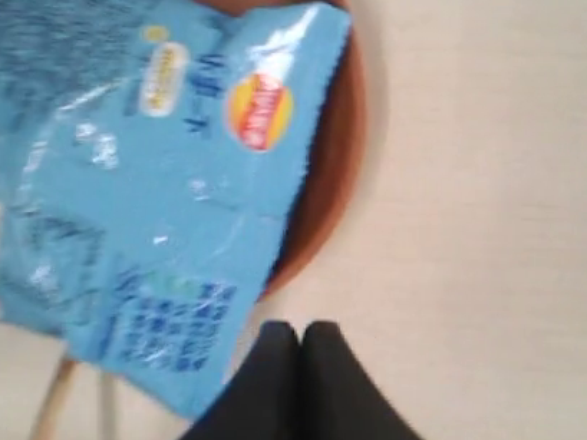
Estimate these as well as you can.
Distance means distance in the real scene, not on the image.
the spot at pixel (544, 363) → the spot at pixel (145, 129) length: 14.2 cm
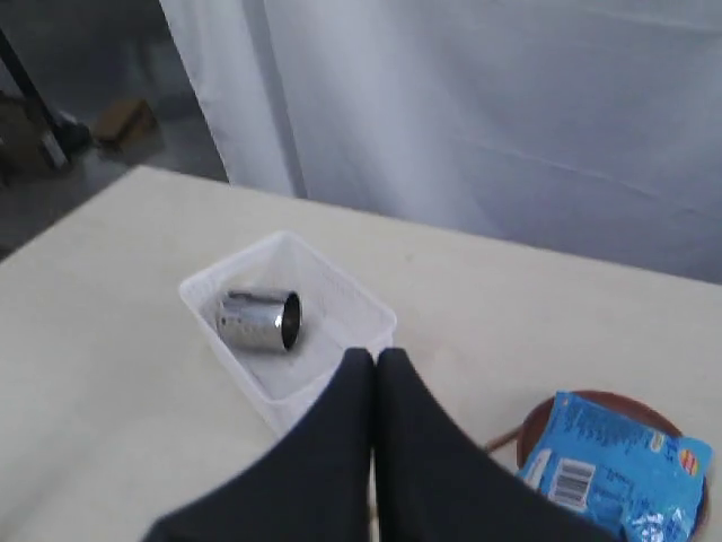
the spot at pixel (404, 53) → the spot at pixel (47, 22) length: 505.6 cm
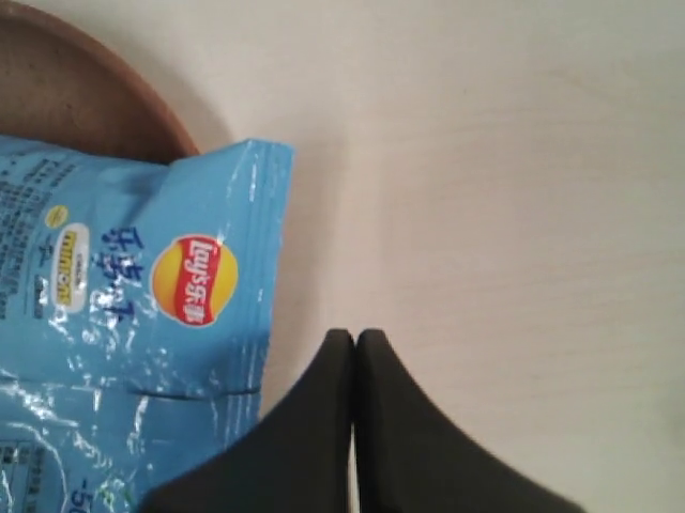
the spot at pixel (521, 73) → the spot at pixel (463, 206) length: 3.9 cm
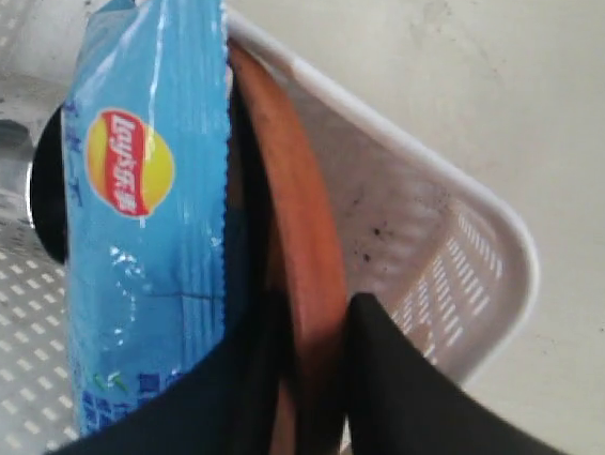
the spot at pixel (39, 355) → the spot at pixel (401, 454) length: 16.7 cm
